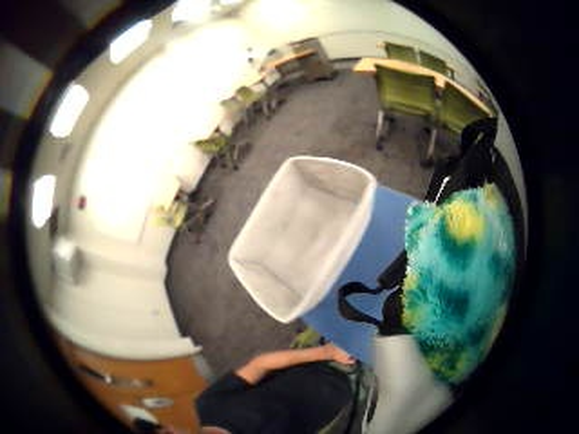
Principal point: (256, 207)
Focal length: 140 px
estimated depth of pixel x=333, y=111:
147 cm
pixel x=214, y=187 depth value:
225 cm
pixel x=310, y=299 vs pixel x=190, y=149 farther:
Pixel x=190, y=149
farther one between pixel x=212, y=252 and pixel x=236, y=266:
Pixel x=212, y=252
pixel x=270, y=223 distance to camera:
41 cm
